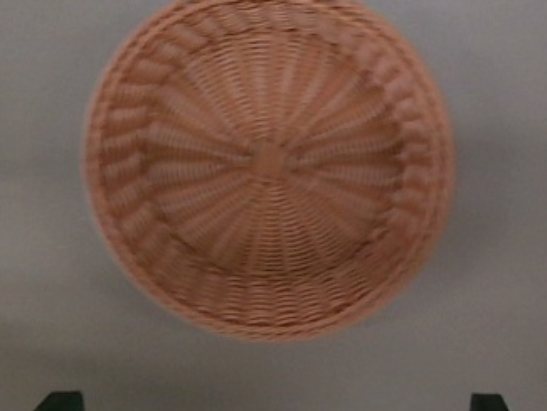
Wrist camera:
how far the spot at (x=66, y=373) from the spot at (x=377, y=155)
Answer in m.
about 0.363 m
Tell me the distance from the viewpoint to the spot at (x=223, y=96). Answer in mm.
about 549 mm
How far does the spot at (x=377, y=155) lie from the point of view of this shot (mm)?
about 550 mm
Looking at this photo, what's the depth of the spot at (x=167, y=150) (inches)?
about 22.3 in
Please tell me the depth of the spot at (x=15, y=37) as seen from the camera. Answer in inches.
about 22.2 in
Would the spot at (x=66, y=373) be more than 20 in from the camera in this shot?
yes
